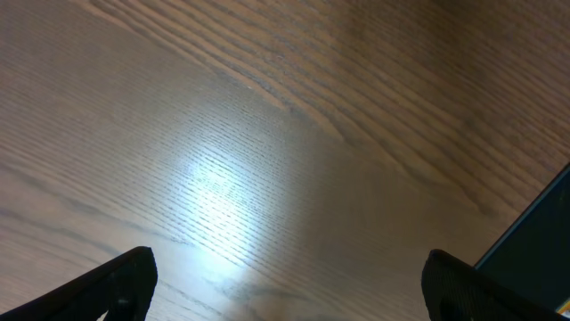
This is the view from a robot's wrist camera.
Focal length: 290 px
- more remote of the surface at 61,244 and the surface at 100,21: surface at 61,244
- closer one (the surface at 263,19, the surface at 100,152): surface at 263,19
- depth offset the surface at 419,263 relative to the surface at 466,107 (centimeters): 5
- the surface at 100,152 distance from the surface at 100,21 (centimeters): 13
- the surface at 200,57 observed depth (centimeters): 26
- measured distance the surface at 263,19 to the surface at 419,263 (centimeters): 30
